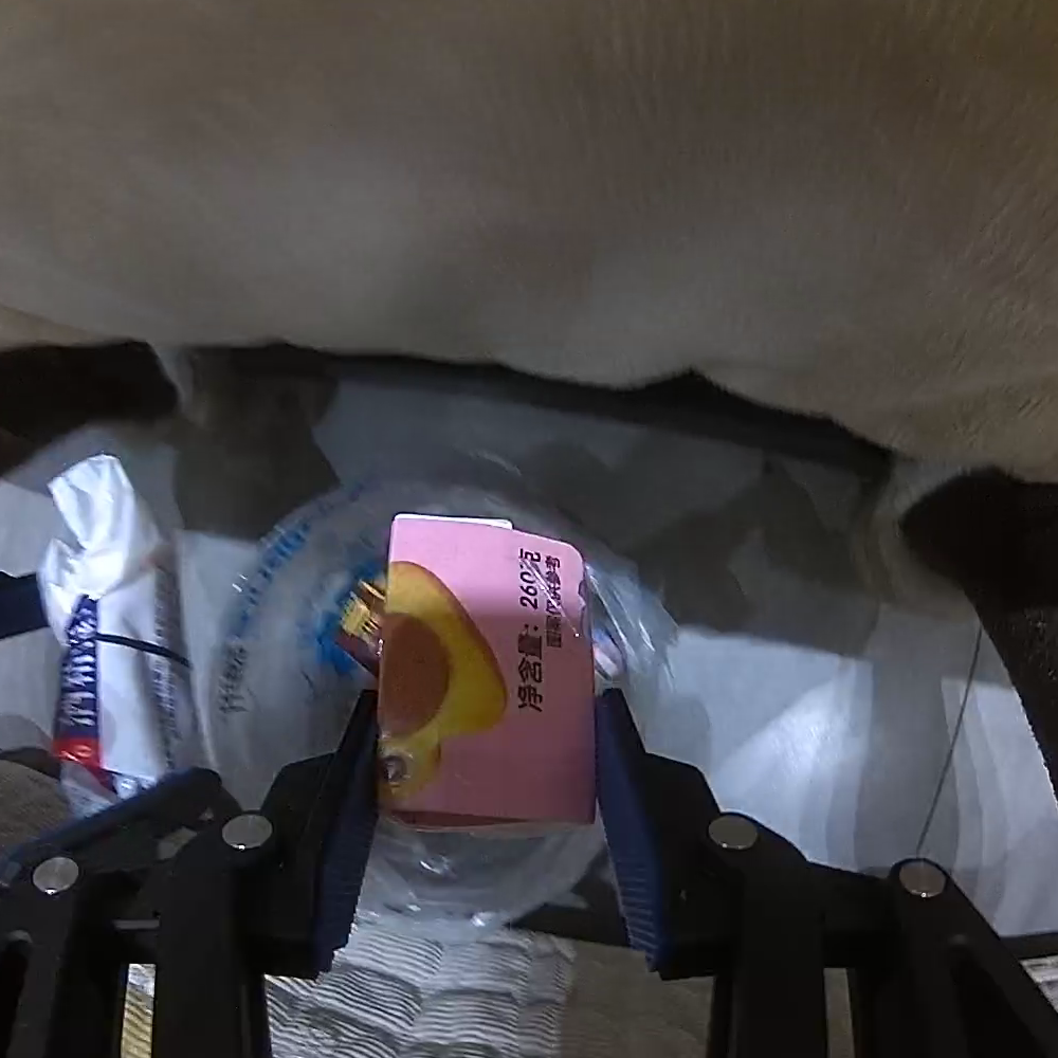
The width across the pink box works out to 4.0 cm.
The camera sees the pink box at a depth of 10.9 cm.
